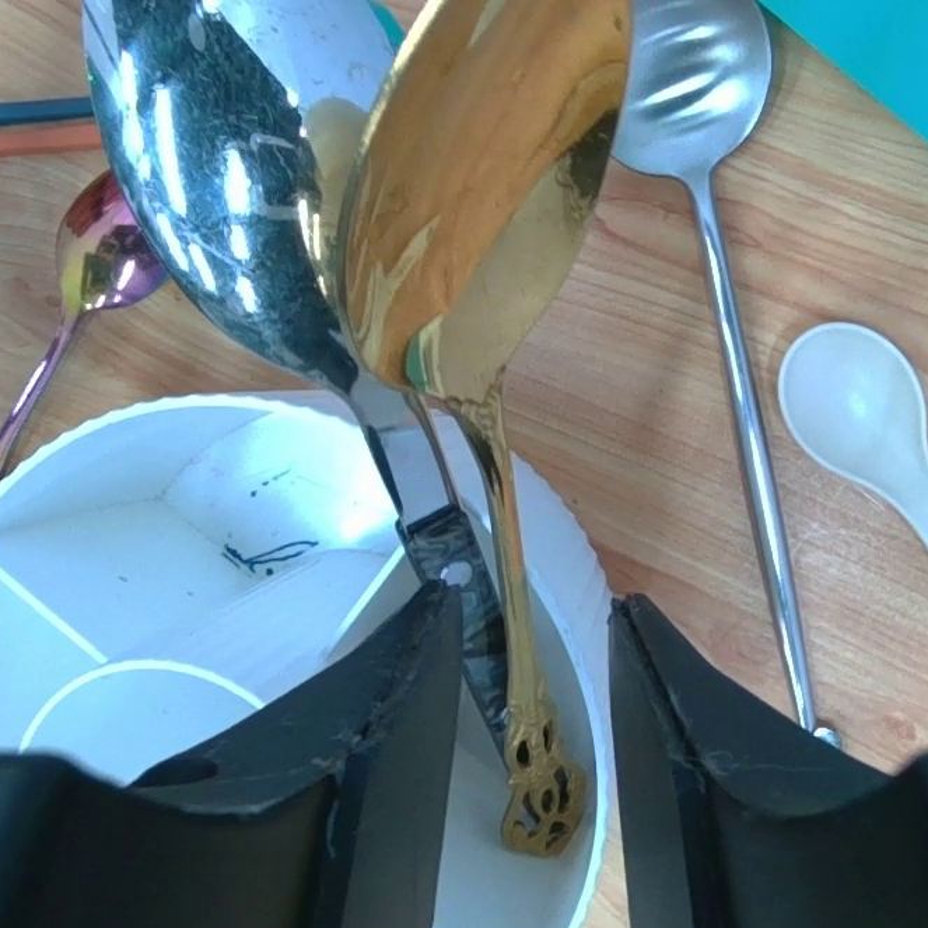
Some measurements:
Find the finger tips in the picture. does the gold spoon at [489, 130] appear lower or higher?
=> Higher
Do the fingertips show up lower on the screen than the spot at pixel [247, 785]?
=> No
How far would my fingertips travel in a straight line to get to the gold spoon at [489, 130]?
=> Around 8.0 cm
